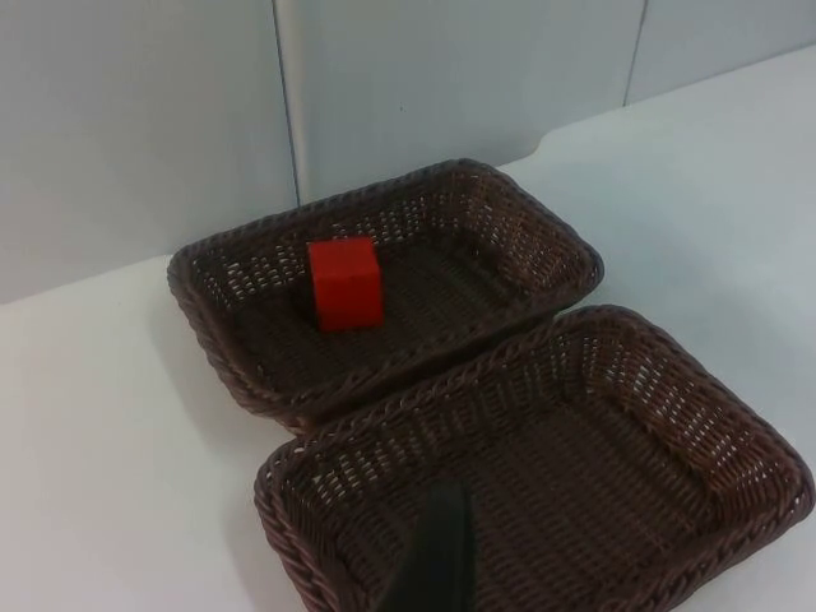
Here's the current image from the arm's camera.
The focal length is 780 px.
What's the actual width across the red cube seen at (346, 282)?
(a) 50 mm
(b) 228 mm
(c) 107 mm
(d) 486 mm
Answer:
(a) 50 mm
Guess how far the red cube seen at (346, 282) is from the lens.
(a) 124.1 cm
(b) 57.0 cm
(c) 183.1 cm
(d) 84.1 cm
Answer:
(b) 57.0 cm
